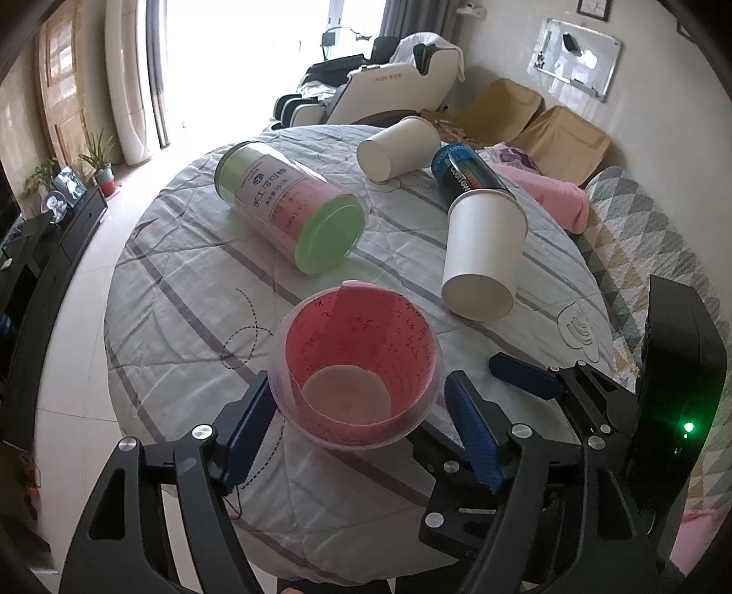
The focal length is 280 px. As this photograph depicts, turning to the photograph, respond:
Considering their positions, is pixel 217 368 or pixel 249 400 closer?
pixel 249 400

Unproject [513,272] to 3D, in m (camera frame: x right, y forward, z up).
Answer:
(0.105, 0.172, 0.020)

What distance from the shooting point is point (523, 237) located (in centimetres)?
19.7

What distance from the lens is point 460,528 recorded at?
7.2cm

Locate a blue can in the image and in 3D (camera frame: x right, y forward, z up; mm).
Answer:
[462, 169], at (108, 260, 138)

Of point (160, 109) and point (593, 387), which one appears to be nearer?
point (593, 387)

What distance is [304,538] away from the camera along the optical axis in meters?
0.10

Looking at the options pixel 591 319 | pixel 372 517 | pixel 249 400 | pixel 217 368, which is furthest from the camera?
pixel 591 319

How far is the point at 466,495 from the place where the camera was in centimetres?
8.5

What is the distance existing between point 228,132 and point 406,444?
2.70 meters

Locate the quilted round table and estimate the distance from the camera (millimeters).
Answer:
(192,283), 187 millimeters

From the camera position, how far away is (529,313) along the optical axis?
0.706 ft

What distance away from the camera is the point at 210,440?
0.221ft

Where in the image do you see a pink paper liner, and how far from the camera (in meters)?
[357,366], 0.163 meters

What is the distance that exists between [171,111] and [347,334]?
2.94 metres

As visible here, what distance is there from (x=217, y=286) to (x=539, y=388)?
235mm

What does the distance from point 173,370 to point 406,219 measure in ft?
0.79

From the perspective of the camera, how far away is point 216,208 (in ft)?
0.80

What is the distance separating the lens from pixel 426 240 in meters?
0.25

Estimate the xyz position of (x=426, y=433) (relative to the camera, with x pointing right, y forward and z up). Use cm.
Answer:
(3.2, 12.2, -6.4)
